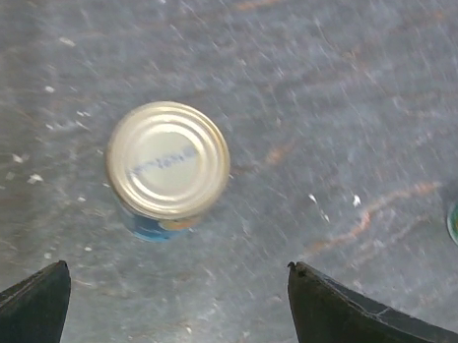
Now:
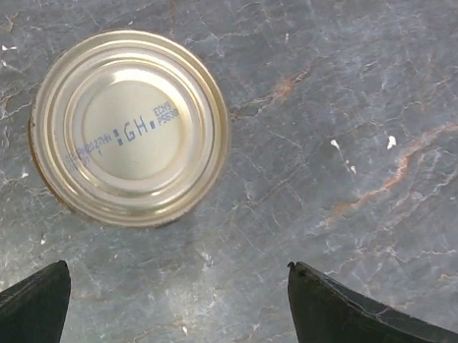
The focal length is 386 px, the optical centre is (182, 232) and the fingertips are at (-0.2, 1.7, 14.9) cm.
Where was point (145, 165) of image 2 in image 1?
[172, 183]
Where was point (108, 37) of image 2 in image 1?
[159, 105]
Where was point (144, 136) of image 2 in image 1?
[174, 165]
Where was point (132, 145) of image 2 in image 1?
[166, 170]
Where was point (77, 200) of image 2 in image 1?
[129, 198]
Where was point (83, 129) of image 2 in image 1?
[137, 156]
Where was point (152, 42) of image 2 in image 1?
[186, 111]
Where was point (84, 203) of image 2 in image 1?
[133, 201]
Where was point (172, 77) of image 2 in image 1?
[197, 132]
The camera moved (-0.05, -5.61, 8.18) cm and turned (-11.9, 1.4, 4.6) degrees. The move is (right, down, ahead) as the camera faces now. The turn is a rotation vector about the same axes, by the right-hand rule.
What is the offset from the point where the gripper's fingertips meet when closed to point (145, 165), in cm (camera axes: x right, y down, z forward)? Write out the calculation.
Match in image 1: (172, 183)
Lens distortion: small
With the camera's turn undone = (172, 183) rotated by (11.9, -1.4, -4.6) degrees = (154, 99)
Parallax in y = 99 - 165 = -66 px
Pixels from centre = 99 - 232 = -133 px
Depth = (focal length × move down - pixels from centre × move ahead) / parallax = (386 × (-5.61) - (-133) × 8.18) / (-66) = (-2165.46 - (-1087.94)) / (-66) = -1077.52 / (-66) = 16.3 cm
Right of the camera = (x - centre x) × depth / focal length = (145 - 182) × 16.3 / 386 = -1.6 cm
Down from the camera = (y - centre y) × depth / focal length = (165 - 232) × 16.3 / 386 = -2.8 cm
Offset = (right, down, depth) - fingertips = (-1.6, -2.8, 16.3) - (-0.2, 1.7, 14.9) = (-1.4, -4.5, 1.4) cm
Is that point where the fingertips would close? no
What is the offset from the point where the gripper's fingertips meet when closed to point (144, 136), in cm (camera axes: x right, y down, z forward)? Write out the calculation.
Match in image 1: (174, 165)
Lens distortion: small
With the camera's turn undone = (174, 165) rotated by (11.9, -1.4, -4.6) degrees = (155, 79)
Parallax in y = 79 - 136 = -57 px
Pixels from centre = 79 - 232 = -153 px
Depth = (focal length × move down - pixels from centre × move ahead) / parallax = (386 × (-5.61) - (-153) × 8.18) / (-57) = (-2165.46 - (-1251.54)) / (-57) = -913.92 / (-57) = 16.0 cm
Right of the camera = (x - centre x) × depth / focal length = (144 - 182) × 16.0 / 386 = -1.6 cm
Down from the camera = (y - centre y) × depth / focal length = (136 - 232) × 16.0 / 386 = -4.0 cm
Offset = (right, down, depth) - fingertips = (-1.6, -4.0, 16.0) - (-0.2, 1.7, 14.9) = (-1.4, -5.7, 1.1) cm
Is that point where the fingertips would close? no
